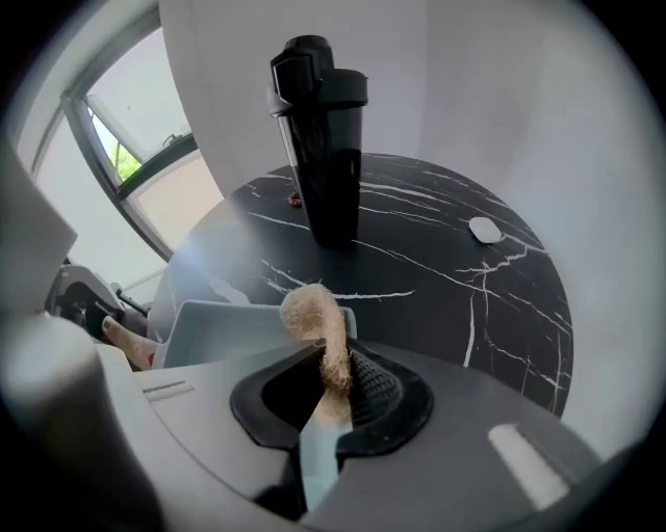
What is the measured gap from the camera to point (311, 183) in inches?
5.87

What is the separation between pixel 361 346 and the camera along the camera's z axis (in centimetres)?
9.3

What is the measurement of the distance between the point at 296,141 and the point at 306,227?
0.462ft

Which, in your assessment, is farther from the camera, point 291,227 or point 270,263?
point 291,227

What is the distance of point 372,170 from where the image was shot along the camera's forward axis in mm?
358

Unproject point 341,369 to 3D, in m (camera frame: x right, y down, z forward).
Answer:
(0.005, 0.070, 0.093)

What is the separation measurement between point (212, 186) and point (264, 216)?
2.975ft

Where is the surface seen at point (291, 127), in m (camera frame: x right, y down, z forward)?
(-0.035, -0.112, 0.103)

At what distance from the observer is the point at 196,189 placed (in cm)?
76.3

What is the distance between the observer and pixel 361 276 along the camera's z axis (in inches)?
7.18

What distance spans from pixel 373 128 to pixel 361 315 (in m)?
0.783

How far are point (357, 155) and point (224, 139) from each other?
686 millimetres

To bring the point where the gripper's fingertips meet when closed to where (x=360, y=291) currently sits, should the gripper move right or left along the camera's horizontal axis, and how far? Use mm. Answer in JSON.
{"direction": "right", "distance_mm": 36}

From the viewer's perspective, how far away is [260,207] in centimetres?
30.5

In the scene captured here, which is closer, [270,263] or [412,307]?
[412,307]

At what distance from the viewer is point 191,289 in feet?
0.639

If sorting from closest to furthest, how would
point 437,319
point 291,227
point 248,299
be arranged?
point 437,319 < point 248,299 < point 291,227

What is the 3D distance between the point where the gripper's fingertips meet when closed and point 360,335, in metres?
0.052

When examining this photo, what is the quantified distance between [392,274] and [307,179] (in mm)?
142

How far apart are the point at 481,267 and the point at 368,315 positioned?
0.174 meters

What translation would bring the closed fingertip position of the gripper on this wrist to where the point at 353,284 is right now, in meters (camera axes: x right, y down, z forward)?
(0.029, -0.029, 0.071)

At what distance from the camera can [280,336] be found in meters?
0.146

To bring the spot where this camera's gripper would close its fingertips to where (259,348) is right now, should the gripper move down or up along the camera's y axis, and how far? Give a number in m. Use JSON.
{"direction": "down", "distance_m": 0.035}

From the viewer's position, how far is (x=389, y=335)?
0.140 m

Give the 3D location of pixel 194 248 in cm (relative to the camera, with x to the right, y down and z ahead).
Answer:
(-28.2, -3.0, 25.4)

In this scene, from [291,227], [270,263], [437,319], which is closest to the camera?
[437,319]

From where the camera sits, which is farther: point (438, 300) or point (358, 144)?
point (438, 300)
